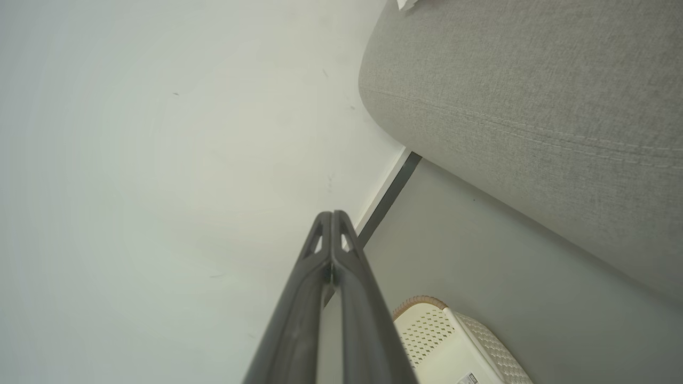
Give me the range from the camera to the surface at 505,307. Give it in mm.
438 millimetres.
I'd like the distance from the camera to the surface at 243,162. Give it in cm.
58.8 centimetres.
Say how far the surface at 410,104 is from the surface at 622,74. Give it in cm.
20.1 centimetres.
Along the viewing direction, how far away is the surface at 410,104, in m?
0.311 metres.
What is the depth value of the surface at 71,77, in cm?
43.7 centimetres.
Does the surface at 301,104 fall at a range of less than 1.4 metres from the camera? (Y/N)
Y.
